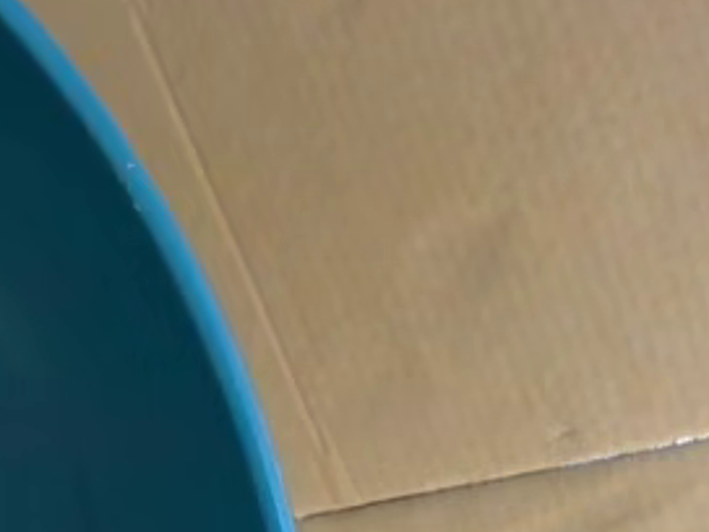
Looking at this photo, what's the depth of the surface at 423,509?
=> about 336 mm
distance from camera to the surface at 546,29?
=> about 276 mm
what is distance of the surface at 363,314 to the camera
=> about 319 mm
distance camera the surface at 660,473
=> about 305 mm
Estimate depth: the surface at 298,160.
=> about 309 mm
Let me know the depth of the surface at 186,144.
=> about 319 mm
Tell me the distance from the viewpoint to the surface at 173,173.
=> about 324 mm
